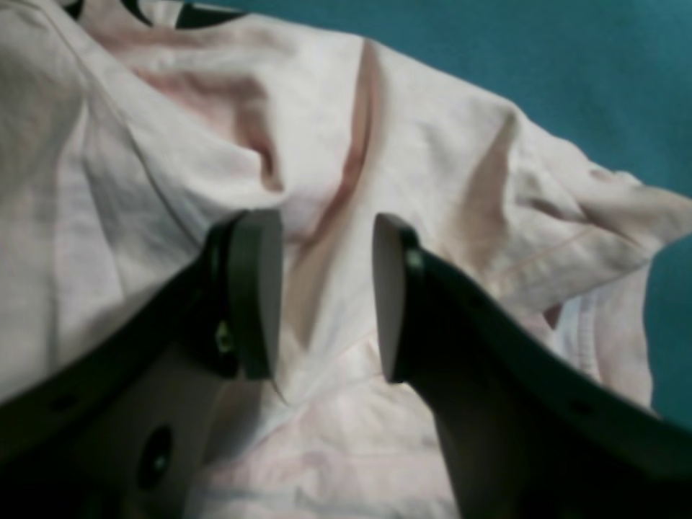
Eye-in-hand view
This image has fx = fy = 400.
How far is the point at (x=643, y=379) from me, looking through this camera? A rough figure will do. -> 17cm
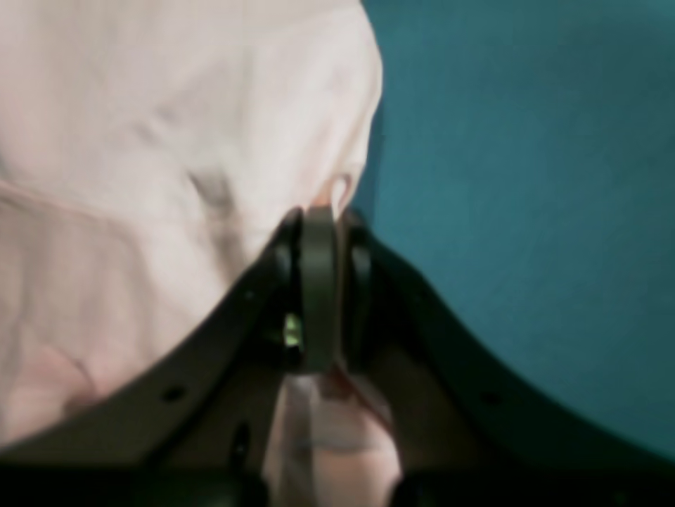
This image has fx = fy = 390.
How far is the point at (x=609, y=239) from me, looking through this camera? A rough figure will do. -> 11cm
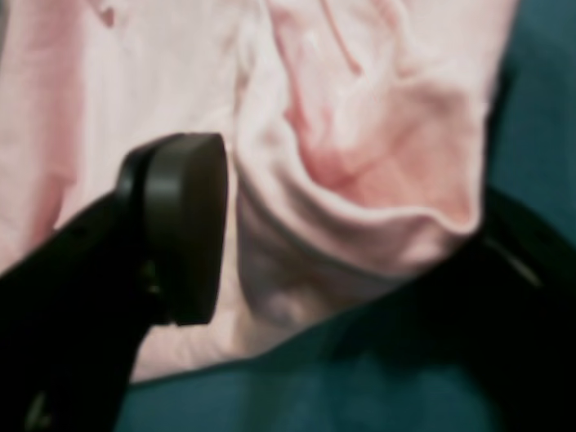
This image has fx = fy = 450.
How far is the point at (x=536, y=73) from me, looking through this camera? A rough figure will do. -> 9cm
